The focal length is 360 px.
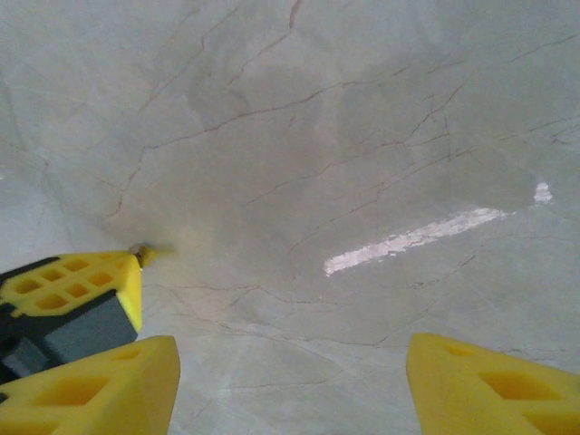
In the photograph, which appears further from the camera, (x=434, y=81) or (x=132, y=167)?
(x=132, y=167)

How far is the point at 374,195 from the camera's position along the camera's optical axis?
12.9 centimetres

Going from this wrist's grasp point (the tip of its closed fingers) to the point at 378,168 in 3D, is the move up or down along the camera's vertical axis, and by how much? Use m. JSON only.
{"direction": "up", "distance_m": 0.053}

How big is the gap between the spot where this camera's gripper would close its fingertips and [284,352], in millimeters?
115

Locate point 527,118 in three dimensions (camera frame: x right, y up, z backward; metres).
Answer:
(0.067, 0.028, -0.098)

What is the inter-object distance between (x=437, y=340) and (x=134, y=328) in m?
0.151

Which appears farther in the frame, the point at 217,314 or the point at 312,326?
the point at 217,314

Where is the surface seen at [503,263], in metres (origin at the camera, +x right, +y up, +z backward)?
(0.075, -0.015, -0.121)

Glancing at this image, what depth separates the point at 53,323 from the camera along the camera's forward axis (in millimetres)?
142

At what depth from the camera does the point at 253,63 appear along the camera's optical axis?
0.403 feet

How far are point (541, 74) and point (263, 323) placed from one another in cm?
16.1

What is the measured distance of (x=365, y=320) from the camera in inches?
6.37

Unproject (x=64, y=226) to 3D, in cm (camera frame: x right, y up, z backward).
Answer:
(-14.6, -0.5, -23.3)

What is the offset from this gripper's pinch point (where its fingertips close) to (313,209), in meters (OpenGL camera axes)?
(0.009, 0.039, -0.051)

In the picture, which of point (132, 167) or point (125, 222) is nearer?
point (132, 167)

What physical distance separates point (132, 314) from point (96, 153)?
0.084 m

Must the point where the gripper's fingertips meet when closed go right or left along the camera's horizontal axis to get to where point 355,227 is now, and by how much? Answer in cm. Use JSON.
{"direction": "right", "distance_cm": 2.6}

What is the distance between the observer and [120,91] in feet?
0.505

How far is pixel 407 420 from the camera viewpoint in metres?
0.186

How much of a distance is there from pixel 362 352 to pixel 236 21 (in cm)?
15.2

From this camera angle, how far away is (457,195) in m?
0.116

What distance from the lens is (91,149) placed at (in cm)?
18.3

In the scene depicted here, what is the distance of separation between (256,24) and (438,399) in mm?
118

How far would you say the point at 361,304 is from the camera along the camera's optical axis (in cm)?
15.8

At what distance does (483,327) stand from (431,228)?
4.8cm

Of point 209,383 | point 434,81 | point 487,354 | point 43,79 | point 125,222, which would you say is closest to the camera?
point 487,354

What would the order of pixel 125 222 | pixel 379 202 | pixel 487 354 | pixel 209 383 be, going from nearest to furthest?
pixel 487 354
pixel 379 202
pixel 125 222
pixel 209 383
